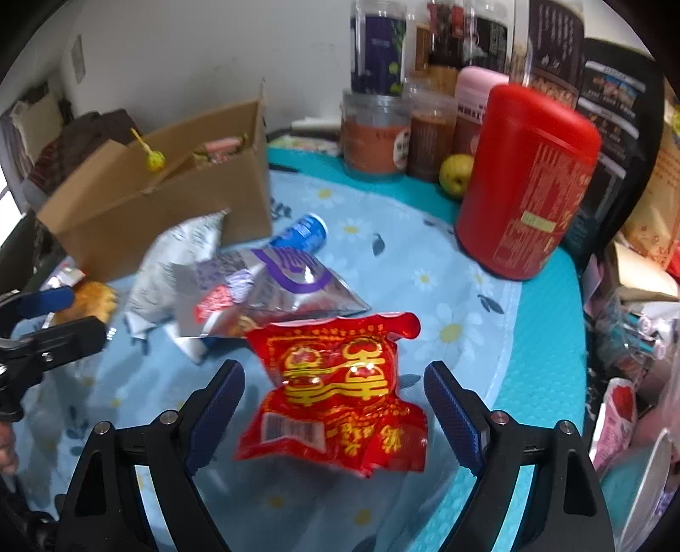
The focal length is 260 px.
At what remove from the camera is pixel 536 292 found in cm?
18.1

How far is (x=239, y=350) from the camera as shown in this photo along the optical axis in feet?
0.53

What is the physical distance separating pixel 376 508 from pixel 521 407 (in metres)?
0.10

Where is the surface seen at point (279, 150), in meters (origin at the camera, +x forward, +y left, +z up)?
(0.387, 0.094, 0.231)

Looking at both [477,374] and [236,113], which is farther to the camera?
[236,113]

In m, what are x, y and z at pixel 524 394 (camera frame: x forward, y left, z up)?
(0.126, -0.122, -0.068)

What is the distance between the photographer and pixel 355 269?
203mm

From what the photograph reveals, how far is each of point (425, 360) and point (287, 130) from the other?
0.52 m

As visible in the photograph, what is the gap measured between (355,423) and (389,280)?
117 mm

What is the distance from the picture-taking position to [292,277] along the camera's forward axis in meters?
0.14

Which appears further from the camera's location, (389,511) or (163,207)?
(163,207)

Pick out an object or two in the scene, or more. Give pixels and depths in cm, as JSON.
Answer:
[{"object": "silver-purple packet", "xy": [272, 289], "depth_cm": 13.3}, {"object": "red packet", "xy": [340, 394], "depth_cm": 11.6}, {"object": "red canister", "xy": [527, 182], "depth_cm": 13.0}]

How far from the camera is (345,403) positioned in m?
0.11

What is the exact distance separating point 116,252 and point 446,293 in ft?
0.98

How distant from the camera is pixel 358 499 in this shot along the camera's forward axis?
0.333 feet

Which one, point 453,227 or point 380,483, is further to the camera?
point 453,227

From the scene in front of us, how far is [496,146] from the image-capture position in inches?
5.52

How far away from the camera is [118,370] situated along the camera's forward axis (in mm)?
149
